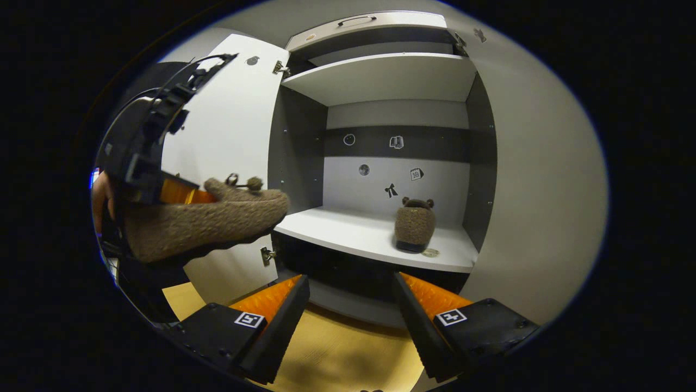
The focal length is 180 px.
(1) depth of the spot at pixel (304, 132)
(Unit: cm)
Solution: 50 centimetres
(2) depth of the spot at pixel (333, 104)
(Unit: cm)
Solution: 56 centimetres
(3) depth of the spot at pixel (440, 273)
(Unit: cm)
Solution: 47 centimetres
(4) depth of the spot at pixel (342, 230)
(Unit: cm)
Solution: 40 centimetres
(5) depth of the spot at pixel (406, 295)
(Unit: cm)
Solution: 10 centimetres
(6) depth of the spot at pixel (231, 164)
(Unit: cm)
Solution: 30 centimetres
